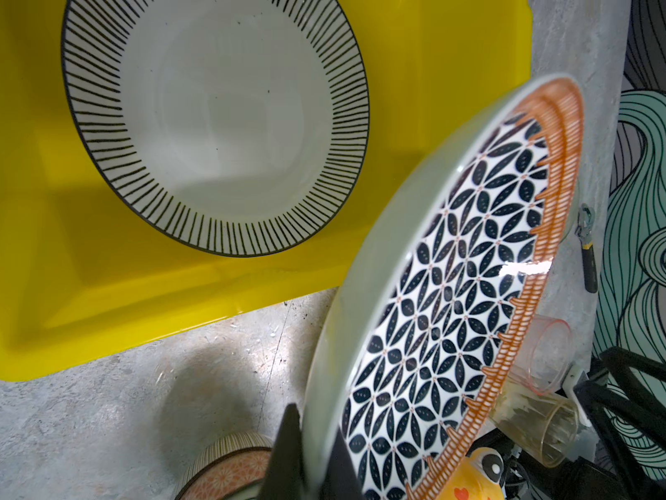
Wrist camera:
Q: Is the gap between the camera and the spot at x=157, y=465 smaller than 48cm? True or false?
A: true
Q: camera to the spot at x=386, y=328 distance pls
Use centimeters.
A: around 13.1cm
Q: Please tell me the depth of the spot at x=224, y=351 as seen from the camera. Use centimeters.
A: around 24.4cm
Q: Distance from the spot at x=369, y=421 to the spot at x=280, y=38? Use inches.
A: around 10.0in
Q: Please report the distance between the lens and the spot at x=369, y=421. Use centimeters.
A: around 14.4cm
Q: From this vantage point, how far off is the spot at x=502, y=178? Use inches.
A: around 5.9in
